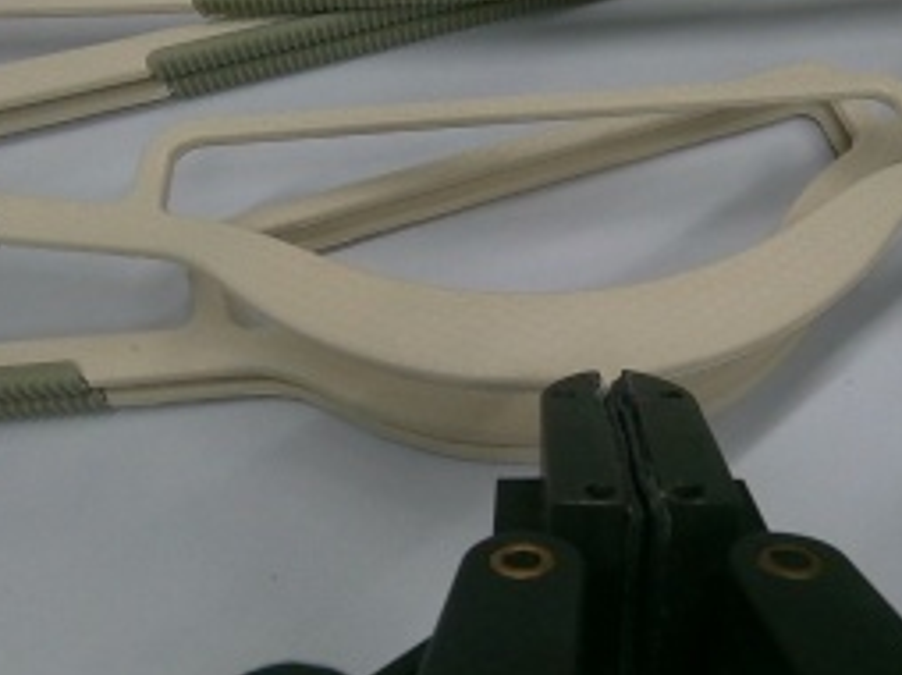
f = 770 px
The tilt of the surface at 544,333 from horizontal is 5°.
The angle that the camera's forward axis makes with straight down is 26°.
